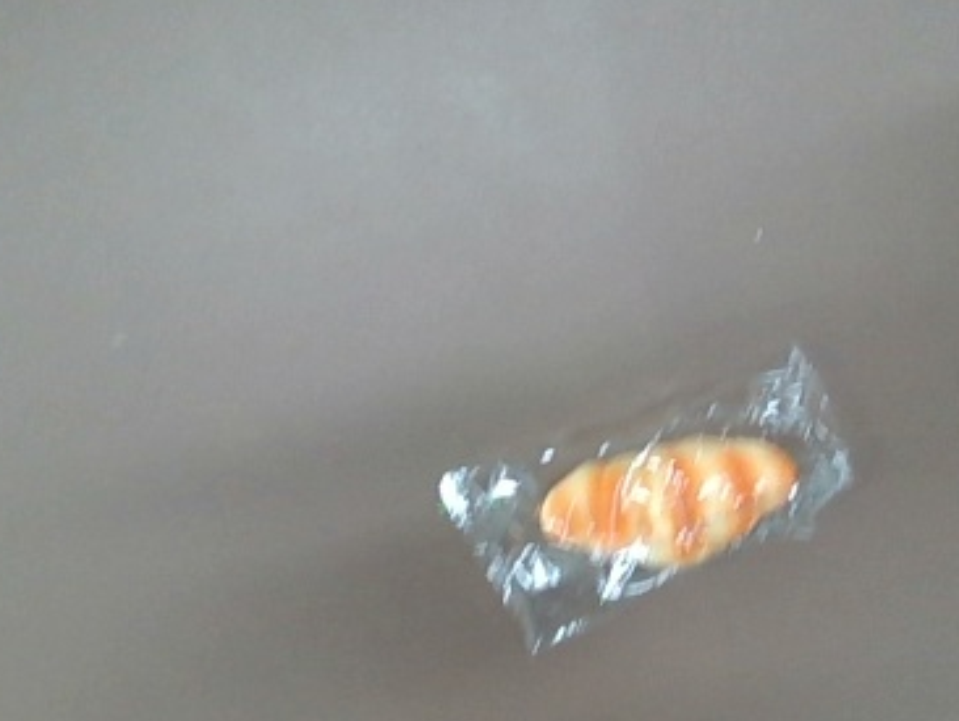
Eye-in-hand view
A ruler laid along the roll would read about 138 mm.
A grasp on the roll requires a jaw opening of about 65 mm.
